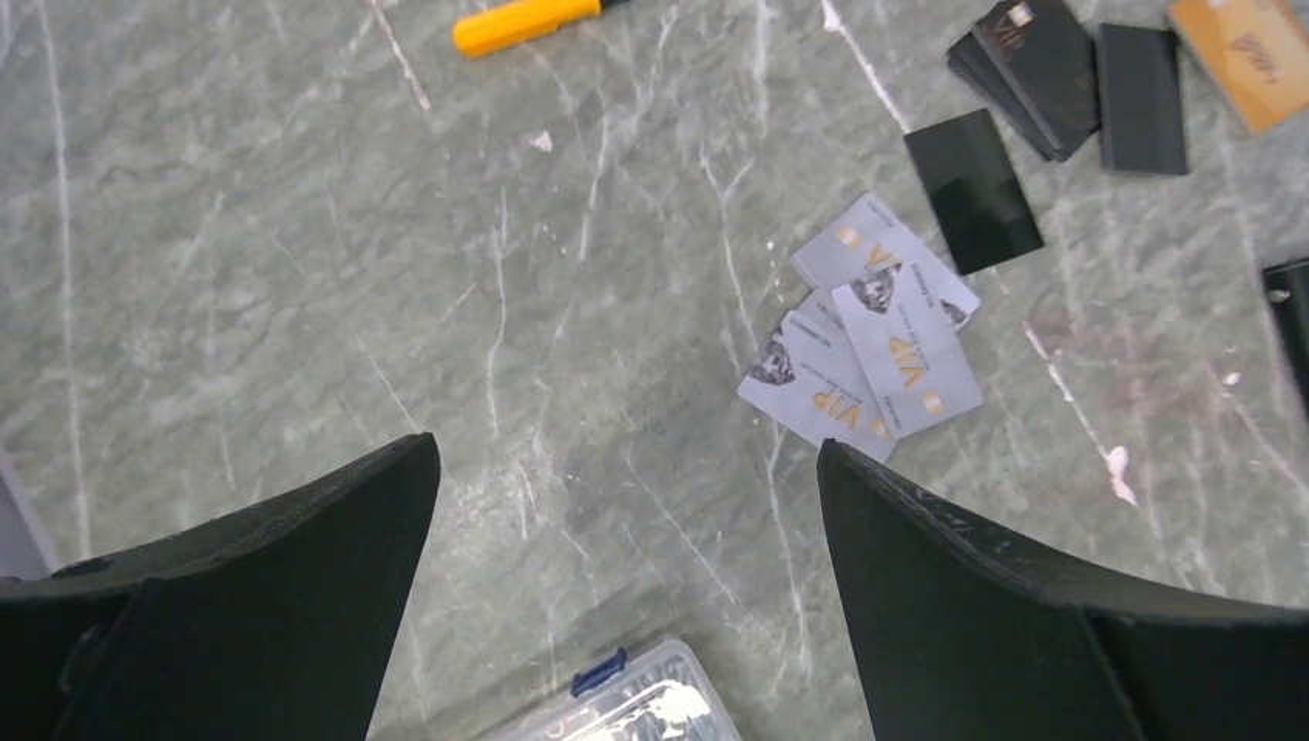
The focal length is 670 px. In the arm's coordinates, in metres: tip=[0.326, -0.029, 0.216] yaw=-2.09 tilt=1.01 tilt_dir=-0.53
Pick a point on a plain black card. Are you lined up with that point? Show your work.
Plain black card: at (956, 147)
Spot straight below the gripper: (637, 456)
Offset right in the picture ≈ 0.176 m
Offset up in the picture ≈ 0.172 m
Picture right, in the arm's axes = (cos(yaw), sin(yaw)) = (cos(-2.09), sin(-2.09)) = (-0.496, -0.868)
Picture up, in the arm's axes = (-sin(yaw), cos(yaw)) = (0.868, -0.496)
Move = offset right · picture right + offset up · picture up = 0.176 · (-0.496, -0.868) + 0.172 · (0.868, -0.496) = (0.062, -0.238) m
Goal = tip + move = (0.326, -0.029) + (0.062, -0.238) = (0.388, -0.267) m
Length of the move = √(0.062² + (-0.238)²) = 0.246 m
Lined up (within 0.02 m)? 0.246 ≥ 0.02, so no
